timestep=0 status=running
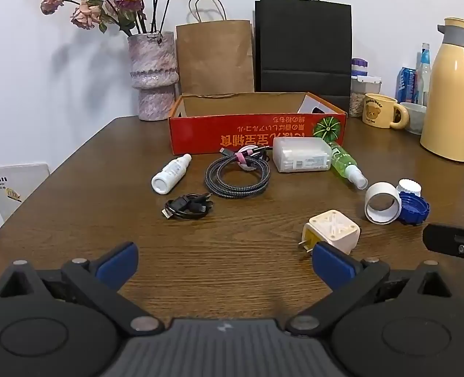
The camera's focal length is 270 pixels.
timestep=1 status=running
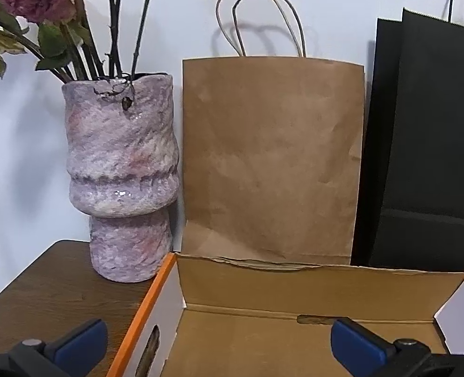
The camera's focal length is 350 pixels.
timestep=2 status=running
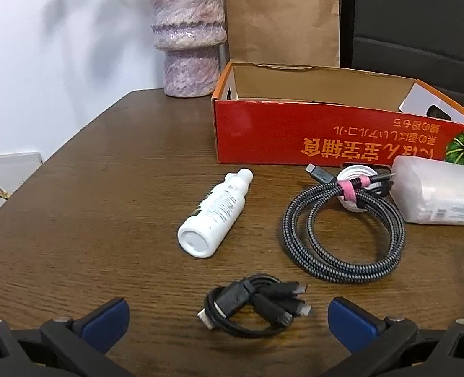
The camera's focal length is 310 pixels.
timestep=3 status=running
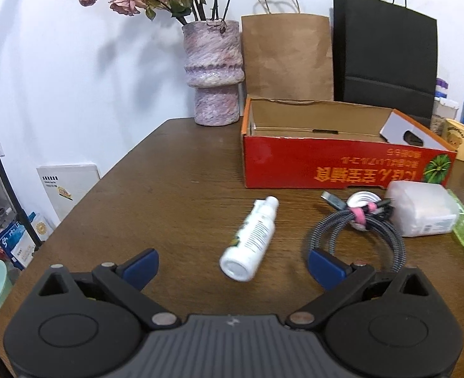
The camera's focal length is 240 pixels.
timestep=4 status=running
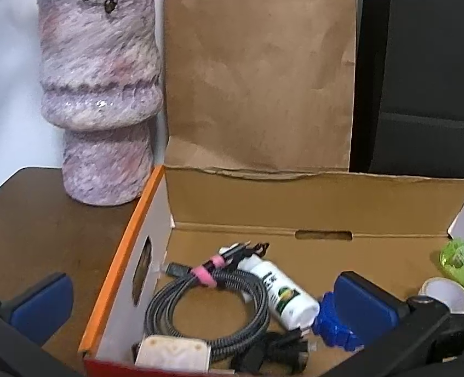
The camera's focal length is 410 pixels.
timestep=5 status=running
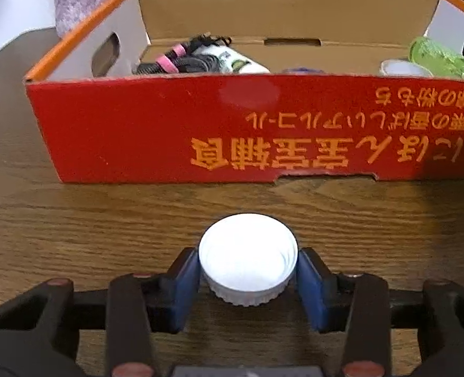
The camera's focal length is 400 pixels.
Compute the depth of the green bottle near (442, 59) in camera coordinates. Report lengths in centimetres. 28.5
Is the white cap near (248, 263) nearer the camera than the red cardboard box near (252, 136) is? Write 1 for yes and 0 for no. 1
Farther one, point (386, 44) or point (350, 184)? point (386, 44)
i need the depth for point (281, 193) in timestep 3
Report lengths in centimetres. 28.7
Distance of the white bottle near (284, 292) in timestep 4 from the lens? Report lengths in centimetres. 29.0
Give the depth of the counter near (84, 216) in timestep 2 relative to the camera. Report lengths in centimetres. 26.4
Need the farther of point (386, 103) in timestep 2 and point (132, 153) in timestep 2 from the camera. point (386, 103) in timestep 2
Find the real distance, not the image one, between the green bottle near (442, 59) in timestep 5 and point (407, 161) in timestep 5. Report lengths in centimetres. 14.1
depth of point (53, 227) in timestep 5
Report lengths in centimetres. 20.6
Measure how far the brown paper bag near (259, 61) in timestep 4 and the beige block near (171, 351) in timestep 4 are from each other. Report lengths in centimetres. 29.4
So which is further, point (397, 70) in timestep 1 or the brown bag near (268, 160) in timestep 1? brown bag near (268, 160) in timestep 1
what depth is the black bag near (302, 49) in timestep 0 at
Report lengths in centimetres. 62.8
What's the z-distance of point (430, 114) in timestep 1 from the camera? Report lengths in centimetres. 29.7
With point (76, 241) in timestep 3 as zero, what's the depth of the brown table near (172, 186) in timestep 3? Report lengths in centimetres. 8.9
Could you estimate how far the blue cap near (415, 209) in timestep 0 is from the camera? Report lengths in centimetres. 29.2
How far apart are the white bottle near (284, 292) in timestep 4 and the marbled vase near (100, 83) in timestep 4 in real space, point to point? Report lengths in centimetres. 24.8
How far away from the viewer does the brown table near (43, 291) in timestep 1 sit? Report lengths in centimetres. 37.5
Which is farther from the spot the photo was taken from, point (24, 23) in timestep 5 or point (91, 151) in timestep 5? point (24, 23) in timestep 5
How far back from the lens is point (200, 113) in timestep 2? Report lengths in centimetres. 47.8
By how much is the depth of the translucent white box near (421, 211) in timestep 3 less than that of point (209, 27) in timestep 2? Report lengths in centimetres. 30.8
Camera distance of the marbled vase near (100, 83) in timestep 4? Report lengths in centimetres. 36.3
